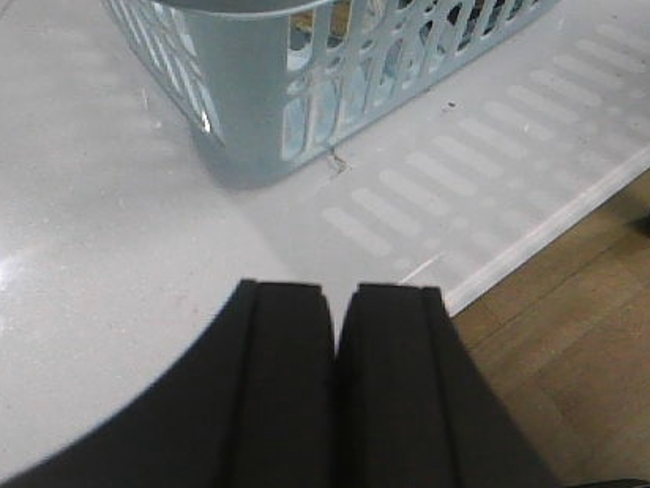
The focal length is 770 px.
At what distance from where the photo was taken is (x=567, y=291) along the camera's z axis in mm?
1261

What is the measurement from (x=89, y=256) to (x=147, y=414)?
0.323 meters

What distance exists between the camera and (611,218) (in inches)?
51.85

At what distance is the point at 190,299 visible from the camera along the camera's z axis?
1.246 ft

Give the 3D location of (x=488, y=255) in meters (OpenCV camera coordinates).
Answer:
(0.083, 0.005, 0.393)

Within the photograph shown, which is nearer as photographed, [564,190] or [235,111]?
[235,111]

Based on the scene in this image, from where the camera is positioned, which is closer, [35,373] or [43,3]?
[35,373]

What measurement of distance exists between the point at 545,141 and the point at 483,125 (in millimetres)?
35

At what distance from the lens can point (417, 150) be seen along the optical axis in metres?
0.419

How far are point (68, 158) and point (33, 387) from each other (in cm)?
12.2

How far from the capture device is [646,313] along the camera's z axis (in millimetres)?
1242

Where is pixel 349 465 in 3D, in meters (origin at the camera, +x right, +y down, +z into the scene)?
(0.002, 0.021, 0.079)

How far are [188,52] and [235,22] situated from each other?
2.18 inches

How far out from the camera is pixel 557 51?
0.451 meters

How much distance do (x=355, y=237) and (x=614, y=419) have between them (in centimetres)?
91.3

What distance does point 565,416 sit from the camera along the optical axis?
1.173 meters

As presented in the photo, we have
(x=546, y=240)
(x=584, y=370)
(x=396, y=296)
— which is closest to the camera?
(x=396, y=296)

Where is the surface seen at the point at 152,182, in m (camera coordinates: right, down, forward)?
(-0.091, -0.032, 0.408)

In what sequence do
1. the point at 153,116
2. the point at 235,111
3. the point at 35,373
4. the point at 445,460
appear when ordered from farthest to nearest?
the point at 153,116
the point at 35,373
the point at 235,111
the point at 445,460

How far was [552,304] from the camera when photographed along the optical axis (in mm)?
1252

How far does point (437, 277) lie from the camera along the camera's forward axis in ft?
1.270

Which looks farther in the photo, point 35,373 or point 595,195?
point 595,195

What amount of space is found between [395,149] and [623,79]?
5.70 inches
